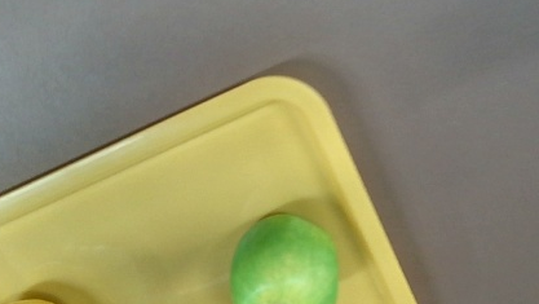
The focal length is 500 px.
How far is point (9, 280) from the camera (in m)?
0.381
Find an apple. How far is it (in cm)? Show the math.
Location: (285, 264)
Opposite edges: (230, 276), (338, 276)
Size in the image = 338 − 230 = 108 px
Real size ≈ 7.1 cm
Depth = focal length × real size / size in the image = 500 × 7.1 / 108 = 32.9 cm
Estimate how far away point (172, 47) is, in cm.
32.1
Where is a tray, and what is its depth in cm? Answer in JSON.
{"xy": [123, 237], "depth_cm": 37.3}
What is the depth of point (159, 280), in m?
0.391
